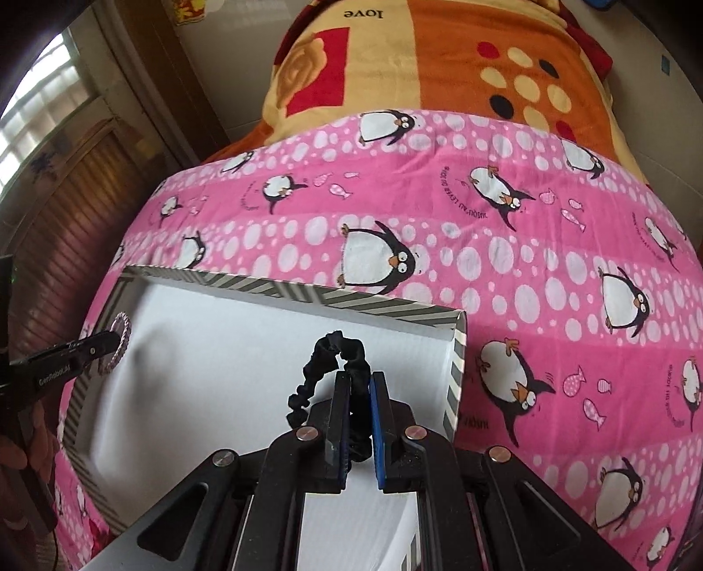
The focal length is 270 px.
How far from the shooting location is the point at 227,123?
511 millimetres

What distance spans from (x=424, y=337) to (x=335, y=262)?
3.14 inches

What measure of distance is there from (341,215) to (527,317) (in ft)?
0.489

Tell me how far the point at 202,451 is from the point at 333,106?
0.343 m

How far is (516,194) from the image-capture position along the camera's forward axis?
0.553 ft

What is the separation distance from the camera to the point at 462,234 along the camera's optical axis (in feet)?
0.555

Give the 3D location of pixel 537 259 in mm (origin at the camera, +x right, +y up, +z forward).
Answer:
(125, 35, 152)

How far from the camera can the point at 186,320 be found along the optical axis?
202 millimetres

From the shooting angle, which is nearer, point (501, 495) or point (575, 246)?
point (501, 495)

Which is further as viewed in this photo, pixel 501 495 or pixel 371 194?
pixel 371 194

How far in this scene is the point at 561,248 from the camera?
0.148 m

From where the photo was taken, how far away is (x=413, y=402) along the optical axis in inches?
5.51

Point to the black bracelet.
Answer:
(327,356)

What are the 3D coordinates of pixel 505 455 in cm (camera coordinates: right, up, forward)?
(4.6, -4.4, 6.5)

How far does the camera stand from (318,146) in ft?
0.755

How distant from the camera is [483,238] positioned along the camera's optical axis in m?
0.165

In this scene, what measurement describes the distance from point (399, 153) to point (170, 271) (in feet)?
0.724

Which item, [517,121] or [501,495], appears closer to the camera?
[501,495]
